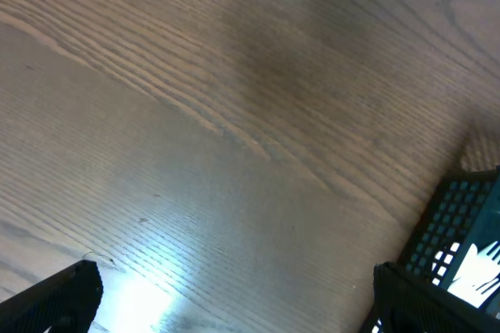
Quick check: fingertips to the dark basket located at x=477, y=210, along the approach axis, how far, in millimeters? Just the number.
151

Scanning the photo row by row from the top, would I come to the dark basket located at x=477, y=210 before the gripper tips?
yes

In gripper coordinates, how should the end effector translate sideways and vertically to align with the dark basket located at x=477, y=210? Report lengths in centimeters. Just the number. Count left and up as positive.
[-21.4, -7.5]

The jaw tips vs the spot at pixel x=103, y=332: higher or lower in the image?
higher

